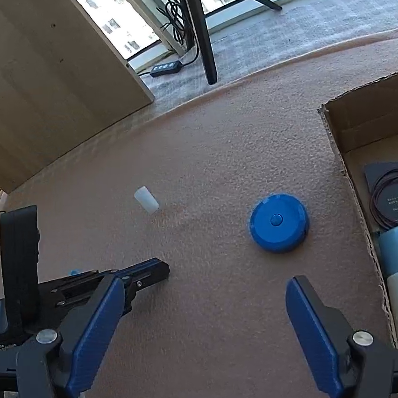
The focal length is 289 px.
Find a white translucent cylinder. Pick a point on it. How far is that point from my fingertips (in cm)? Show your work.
Where the fingertips would meet: pixel (206, 284), depth ≈ 12.9 cm
White translucent cylinder: pixel (147, 199), depth ≈ 32.4 cm
Forward = object depth - fingertip depth = 32.4 - 12.9 = 19.5 cm
Right of the fingertips ≈ -6.6 cm
Down from the fingertips ≈ -4.2 cm
Straight-line distance = sqrt(forward^2 + right^2 + down^2) = sqrt(19.5^2 + (-6.6)^2 + (-4.2)^2) = 21.0 cm
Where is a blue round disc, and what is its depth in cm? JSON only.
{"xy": [278, 222], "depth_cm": 22.9}
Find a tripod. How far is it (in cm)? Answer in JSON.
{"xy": [198, 6], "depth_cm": 32.4}
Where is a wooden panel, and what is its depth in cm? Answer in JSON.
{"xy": [25, 67], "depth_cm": 39.1}
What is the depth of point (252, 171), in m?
0.28
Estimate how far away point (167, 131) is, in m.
0.39
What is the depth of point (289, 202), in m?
0.23
